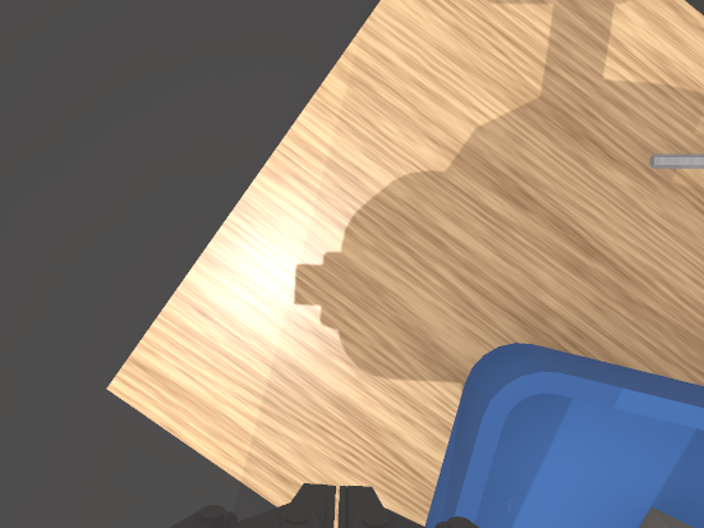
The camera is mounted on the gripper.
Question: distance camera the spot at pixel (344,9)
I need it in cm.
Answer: 26.5 cm.

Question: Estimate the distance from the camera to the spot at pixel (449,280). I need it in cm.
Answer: 27.8 cm.

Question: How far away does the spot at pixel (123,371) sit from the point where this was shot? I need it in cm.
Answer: 28.5 cm.

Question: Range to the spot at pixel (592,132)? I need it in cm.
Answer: 26.9 cm.

